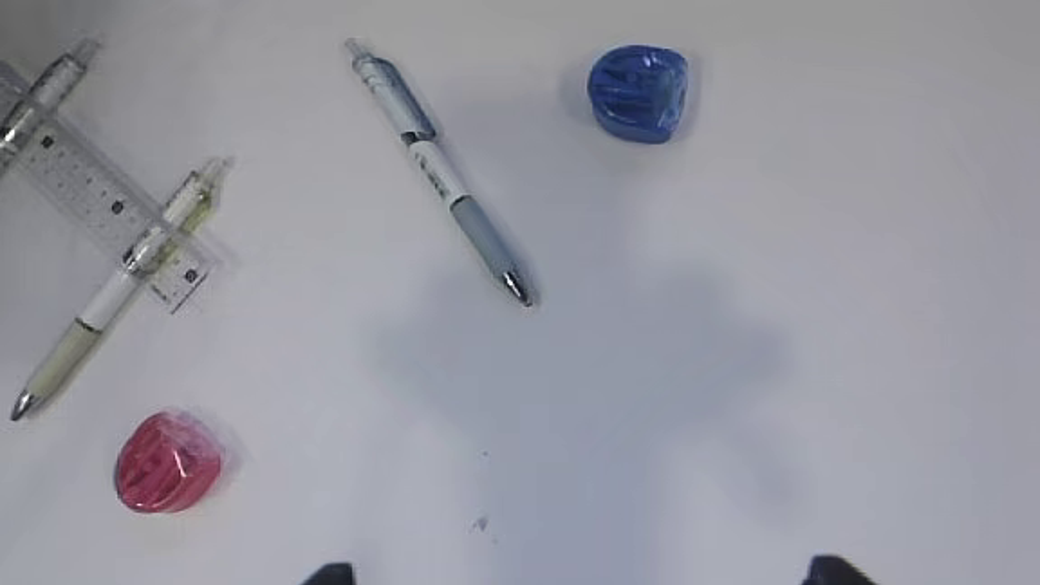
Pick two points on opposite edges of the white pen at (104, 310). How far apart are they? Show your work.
Real span ≈ 15.0 cm
Edges: (15, 420), (224, 162)
Apparent span = √((224 − 15)² + (420 − 162)²) = 332 px
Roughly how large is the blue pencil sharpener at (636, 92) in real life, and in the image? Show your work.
Real span ≈ 4.2 cm
Edges: (587, 86), (685, 99)
Apparent span = √((685 − 587)² + (99 − 86)²) = 99 px
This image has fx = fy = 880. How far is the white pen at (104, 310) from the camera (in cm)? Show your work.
Distance = focal length × real span / apparent span = 880 × 15.0 / 332 = 39.8 cm
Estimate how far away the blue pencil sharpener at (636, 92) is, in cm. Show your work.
Distance = focal length × real span / apparent span = 880 × 4.2 / 99 = 37.3 cm
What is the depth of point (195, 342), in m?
0.403
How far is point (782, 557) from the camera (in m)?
0.357
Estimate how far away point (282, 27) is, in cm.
41.6
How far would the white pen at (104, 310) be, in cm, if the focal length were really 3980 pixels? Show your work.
Distance = focal length × real span / apparent span = 3980 × 15.0 / 332 = 179.8 cm
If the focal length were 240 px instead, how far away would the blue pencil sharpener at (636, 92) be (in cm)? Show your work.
Distance = focal length × real span / apparent span = 240 × 4.2 / 99 = 10.2 cm
